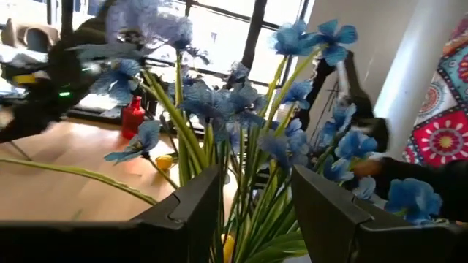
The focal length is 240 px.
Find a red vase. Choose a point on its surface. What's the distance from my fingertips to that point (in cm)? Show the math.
Where the fingertips would meet: at (258, 175), depth ≈ 11.0 cm
Red vase: at (134, 112), depth ≈ 69.8 cm
Ahead = object depth − fingertip depth = 69.8 − 11.0 = 58.8 cm
Right of the fingertips ≈ -31.2 cm
Down from the fingertips ≈ -8.4 cm
Distance = √(ahead² + right² + down²) = √(58.8² + (-31.2)² + (-8.4)²) = 67.1 cm
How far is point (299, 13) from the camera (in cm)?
331.3
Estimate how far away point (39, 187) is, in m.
0.425
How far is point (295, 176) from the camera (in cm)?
10.0
